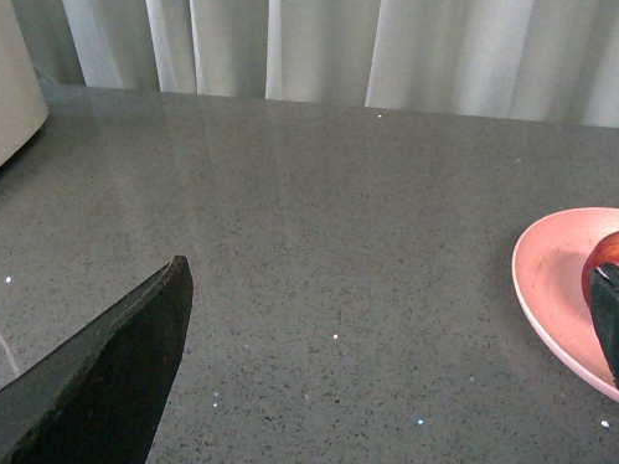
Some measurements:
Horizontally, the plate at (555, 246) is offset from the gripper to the right.
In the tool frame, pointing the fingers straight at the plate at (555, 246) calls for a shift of 19 centimetres right and 22 centimetres down.
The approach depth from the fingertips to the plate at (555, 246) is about 29 centimetres.
